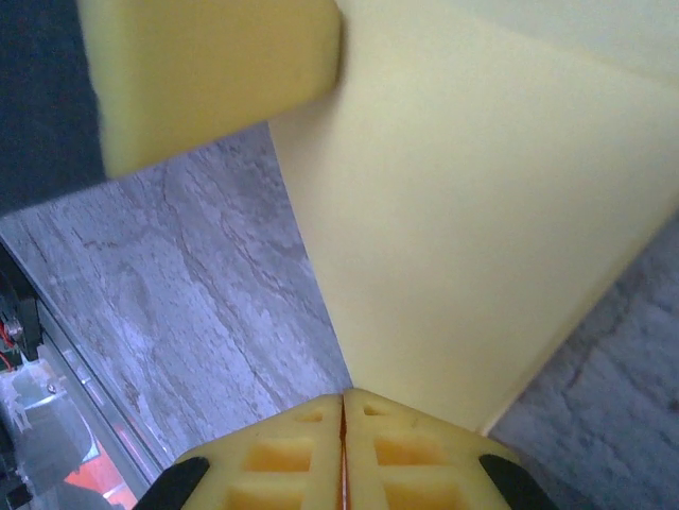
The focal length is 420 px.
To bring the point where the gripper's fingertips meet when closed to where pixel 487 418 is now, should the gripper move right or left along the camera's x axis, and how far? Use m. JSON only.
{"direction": "right", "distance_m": 0.024}

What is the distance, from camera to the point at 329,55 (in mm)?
67

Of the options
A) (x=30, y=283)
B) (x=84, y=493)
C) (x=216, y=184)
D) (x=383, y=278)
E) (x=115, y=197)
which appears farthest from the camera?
(x=84, y=493)

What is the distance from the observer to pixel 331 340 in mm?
93

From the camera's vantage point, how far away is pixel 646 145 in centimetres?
4.7

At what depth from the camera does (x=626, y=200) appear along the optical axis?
0.05 m

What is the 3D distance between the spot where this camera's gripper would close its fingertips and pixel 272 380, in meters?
0.03

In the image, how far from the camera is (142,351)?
17.2 cm

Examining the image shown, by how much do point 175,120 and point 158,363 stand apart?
0.452 ft

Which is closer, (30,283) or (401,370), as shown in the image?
(401,370)

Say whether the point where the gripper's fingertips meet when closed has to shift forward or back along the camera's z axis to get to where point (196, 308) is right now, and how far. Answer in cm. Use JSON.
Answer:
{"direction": "forward", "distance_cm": 3.7}

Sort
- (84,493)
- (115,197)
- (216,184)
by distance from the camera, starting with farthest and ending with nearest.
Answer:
(84,493) → (115,197) → (216,184)

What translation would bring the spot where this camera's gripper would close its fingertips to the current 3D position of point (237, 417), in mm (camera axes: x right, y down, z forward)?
(-34, 16, 39)

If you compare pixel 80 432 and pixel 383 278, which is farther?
pixel 80 432

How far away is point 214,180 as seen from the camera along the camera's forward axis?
0.346ft

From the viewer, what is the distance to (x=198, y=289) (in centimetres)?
12.6

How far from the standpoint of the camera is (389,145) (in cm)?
6.9

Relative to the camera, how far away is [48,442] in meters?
0.41

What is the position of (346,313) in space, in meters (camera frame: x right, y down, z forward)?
(0.001, 0.012, 0.087)

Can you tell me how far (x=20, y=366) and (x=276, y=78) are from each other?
0.38 m

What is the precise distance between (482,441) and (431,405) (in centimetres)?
1.3

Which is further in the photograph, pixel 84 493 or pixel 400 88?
pixel 84 493

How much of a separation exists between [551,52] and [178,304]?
4.94 inches

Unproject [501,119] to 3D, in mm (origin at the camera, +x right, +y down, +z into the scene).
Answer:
(22, -18, 56)

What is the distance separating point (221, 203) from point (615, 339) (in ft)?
0.29

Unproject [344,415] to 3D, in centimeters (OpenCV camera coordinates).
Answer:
(0.1, 3.1, 8.0)

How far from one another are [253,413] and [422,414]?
2.59 inches
